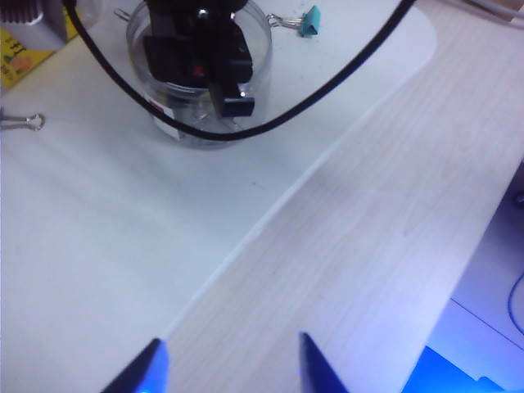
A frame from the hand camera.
What lateral offset separates the jar near (x=188, y=104) from the gripper's fingertips? (Unit: inches)
=> For the jar near (x=188, y=104): 1.8 in to the left.
how far forward along the approach axis is the teal clip near (x=309, y=26) relative to the finger tips
(Unit: inches)
=> 12.1 in along the approach axis.
What lateral offset do the fingertips have to make up to be aligned with the teal clip near (x=309, y=26)? (Unit: inches)
=> 1.7 in to the right or so.
Determine the axial distance between the fingertips and the jar near (x=188, y=104). (Unit: inches)
=> Still 7.1 in.
